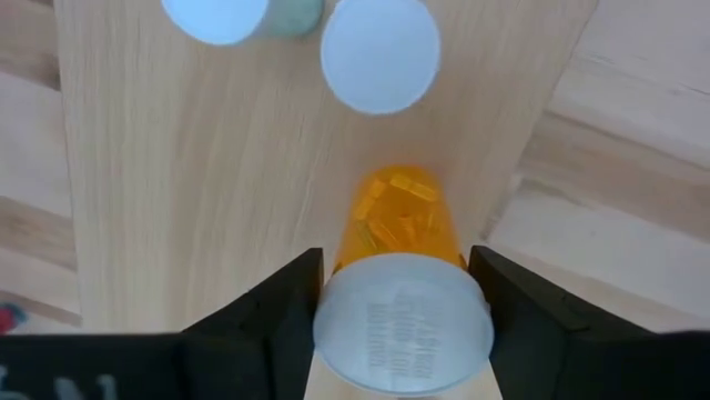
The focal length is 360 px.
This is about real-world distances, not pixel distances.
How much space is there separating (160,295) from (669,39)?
10.96 inches

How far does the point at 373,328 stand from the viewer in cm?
8.1

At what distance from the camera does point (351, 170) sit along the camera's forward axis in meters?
0.155

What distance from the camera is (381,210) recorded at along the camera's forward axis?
112mm

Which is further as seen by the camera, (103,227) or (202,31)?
(103,227)

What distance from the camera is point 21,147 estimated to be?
22.1 cm

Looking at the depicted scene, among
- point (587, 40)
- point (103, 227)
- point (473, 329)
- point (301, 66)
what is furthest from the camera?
point (103, 227)

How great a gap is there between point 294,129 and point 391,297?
0.310 ft

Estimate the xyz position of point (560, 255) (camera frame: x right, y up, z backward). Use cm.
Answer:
(11.8, -3.1, -20.8)

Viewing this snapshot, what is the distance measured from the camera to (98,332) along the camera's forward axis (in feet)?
0.702

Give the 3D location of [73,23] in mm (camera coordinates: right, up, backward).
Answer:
(-113, 71, -143)

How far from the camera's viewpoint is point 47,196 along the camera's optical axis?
0.768 feet

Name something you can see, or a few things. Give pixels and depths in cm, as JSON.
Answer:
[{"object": "orange bottle", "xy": [402, 299], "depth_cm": 7.9}]

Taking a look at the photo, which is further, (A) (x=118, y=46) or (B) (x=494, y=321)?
(A) (x=118, y=46)

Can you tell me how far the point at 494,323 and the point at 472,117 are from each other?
0.277 ft

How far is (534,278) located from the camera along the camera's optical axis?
8.2 centimetres

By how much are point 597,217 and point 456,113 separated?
0.379 feet

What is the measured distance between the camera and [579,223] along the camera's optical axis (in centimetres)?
19.8
